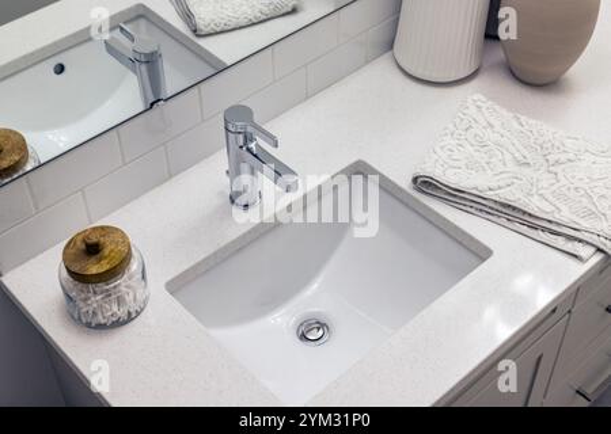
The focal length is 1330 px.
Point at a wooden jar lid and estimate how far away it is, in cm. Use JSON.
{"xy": [98, 255], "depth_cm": 154.7}
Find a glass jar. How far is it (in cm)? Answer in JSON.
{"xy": [103, 278], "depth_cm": 153.5}
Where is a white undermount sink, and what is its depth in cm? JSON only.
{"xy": [326, 290], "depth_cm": 183.1}
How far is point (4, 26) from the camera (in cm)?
158.3
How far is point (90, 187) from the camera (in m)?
1.674
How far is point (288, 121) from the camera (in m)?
1.864
